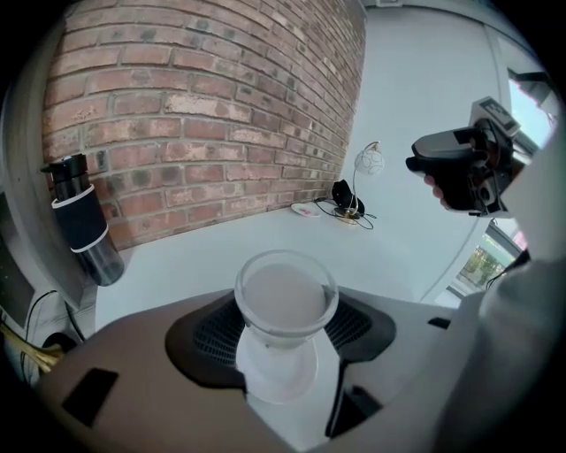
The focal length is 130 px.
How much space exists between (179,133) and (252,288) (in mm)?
365

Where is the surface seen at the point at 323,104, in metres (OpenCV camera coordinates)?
(0.195, -0.576, 0.503)

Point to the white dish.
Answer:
(276, 372)

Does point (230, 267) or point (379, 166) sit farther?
point (379, 166)

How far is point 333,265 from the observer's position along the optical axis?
0.35 meters

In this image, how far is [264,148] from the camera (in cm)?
42.0

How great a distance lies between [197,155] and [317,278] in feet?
1.24

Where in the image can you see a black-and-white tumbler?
(84, 221)

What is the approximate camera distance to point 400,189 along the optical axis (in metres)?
0.70

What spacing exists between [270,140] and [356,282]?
0.51 metres

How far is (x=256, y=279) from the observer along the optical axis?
96mm

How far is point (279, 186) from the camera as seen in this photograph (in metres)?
0.56

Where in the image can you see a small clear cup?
(286, 297)

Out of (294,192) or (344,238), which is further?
(294,192)

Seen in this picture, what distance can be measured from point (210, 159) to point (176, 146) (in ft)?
0.32

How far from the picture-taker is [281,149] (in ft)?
1.55

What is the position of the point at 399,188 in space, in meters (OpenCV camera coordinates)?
(0.774, -0.233, 0.707)

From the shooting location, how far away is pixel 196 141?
0.874ft

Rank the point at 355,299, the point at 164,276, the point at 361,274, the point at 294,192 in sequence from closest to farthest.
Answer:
the point at 355,299 < the point at 164,276 < the point at 361,274 < the point at 294,192

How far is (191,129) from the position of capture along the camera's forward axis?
0.798ft
